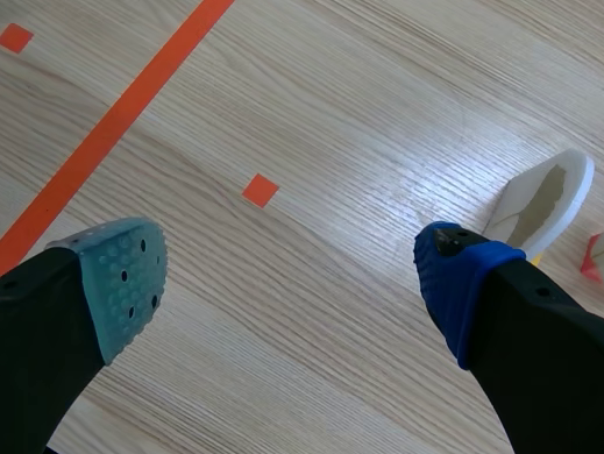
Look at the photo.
Q: What's the range from the camera to the surface at x=379, y=383, in m? Just the number.
A: 0.309
Q: How far back from the lens is the surface at x=139, y=171, in m? Just the number.
A: 0.337
Q: what is distance between the surface at x=228, y=326 and the surface at x=179, y=0
Measure in m. Just the number.
A: 0.262
Q: Please give distance of the surface at x=139, y=171 from the surface at x=532, y=306. Measure in m. Just the number.
A: 0.305
